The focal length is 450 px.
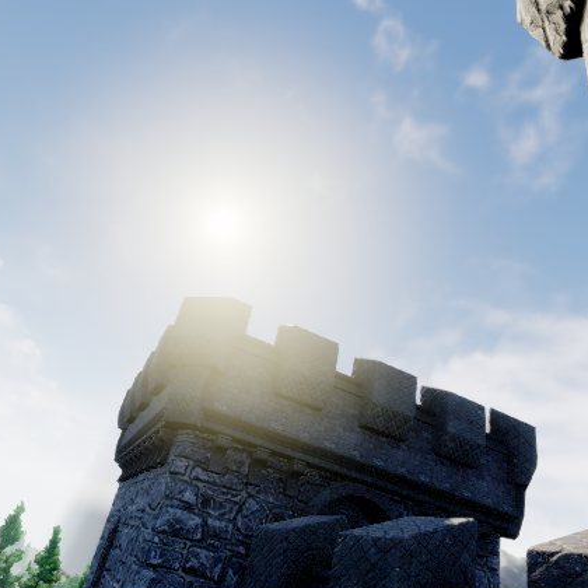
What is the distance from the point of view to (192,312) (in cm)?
1091

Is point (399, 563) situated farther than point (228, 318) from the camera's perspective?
No

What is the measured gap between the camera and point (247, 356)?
36.2ft

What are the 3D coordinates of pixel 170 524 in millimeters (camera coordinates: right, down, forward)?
(-2680, 4971, 9026)

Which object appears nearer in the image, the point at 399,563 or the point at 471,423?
the point at 399,563

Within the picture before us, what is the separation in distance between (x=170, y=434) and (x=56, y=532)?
115ft

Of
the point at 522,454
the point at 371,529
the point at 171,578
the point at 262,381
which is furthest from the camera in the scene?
the point at 522,454

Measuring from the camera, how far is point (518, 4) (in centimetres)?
401

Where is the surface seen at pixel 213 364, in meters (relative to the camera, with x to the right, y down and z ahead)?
(-1.89, 1.66, 10.10)

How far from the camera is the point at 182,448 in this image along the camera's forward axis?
990 centimetres

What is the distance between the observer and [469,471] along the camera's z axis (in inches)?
504

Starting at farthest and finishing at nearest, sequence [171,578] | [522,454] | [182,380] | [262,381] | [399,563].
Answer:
[522,454], [262,381], [182,380], [171,578], [399,563]

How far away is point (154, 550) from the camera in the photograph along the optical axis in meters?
8.72

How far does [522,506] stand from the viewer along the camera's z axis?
13001 millimetres

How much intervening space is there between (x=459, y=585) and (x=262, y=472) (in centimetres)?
590

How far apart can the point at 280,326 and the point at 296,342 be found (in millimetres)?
1294

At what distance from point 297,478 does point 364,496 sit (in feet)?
6.61

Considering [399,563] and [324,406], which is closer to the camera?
[399,563]

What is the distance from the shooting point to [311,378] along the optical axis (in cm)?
1105

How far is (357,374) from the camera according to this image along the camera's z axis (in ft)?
42.1

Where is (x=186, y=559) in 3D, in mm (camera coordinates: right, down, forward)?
(-2285, 5644, 8866)

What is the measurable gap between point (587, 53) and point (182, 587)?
10.2 meters

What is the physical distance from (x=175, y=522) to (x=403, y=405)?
6482mm
